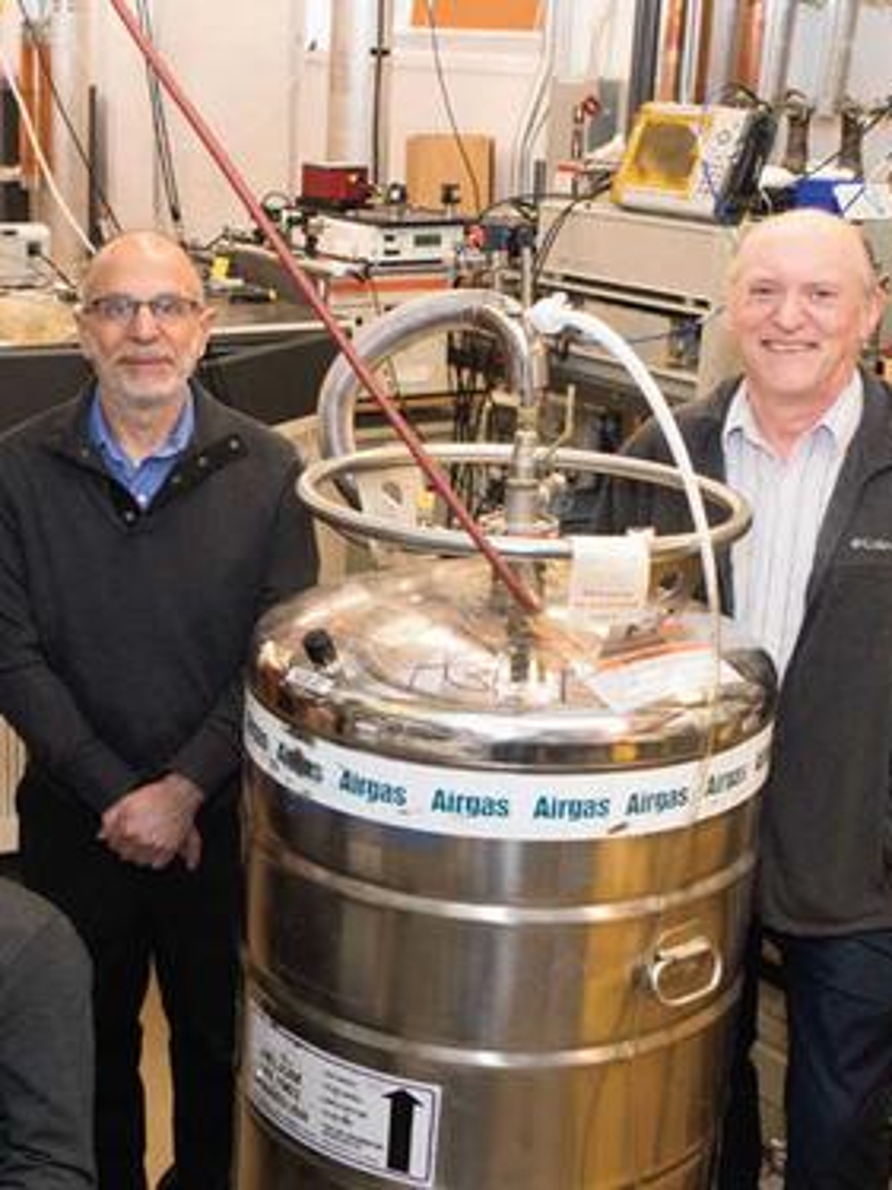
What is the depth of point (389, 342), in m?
1.504
